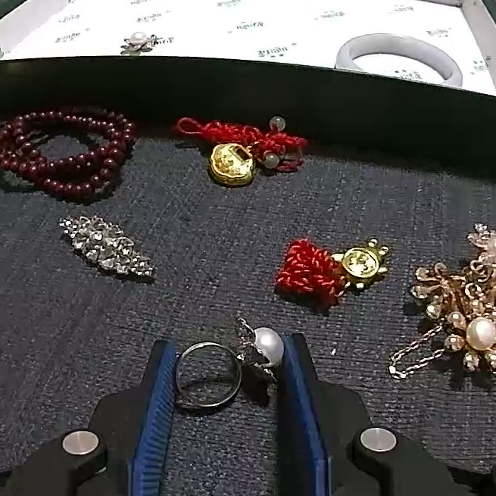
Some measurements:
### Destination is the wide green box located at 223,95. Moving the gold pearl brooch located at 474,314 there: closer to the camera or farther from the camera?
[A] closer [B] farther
[B] farther

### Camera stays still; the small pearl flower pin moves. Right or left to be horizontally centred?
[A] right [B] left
[A] right

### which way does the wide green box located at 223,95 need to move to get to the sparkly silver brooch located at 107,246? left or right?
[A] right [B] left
[B] left

